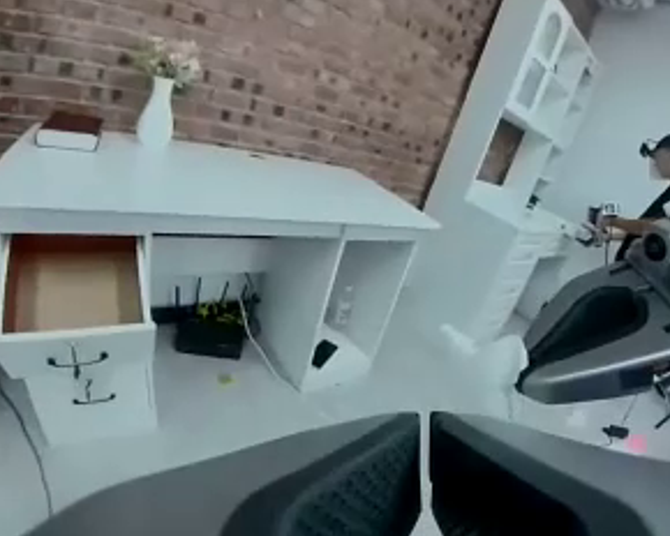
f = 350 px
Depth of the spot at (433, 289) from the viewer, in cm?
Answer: ~208.0 centimetres.
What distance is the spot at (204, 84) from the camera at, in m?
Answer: ~1.255 metres.
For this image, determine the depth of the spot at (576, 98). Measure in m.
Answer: ~2.032 metres.
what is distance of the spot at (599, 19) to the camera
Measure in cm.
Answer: ~197.9 centimetres.
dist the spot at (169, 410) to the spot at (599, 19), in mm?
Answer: ~3905 millimetres.
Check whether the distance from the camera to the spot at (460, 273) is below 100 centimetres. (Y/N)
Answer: N.
